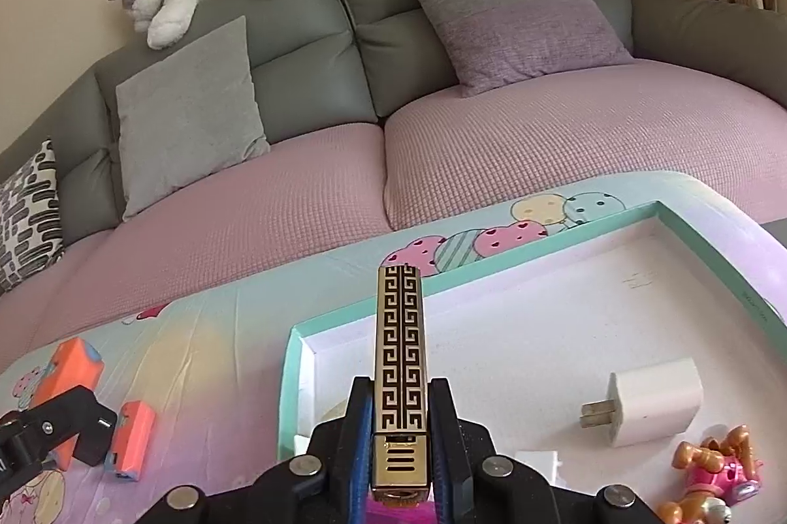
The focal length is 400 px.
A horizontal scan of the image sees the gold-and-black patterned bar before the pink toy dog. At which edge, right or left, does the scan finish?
right

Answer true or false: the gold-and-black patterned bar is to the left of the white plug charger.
true

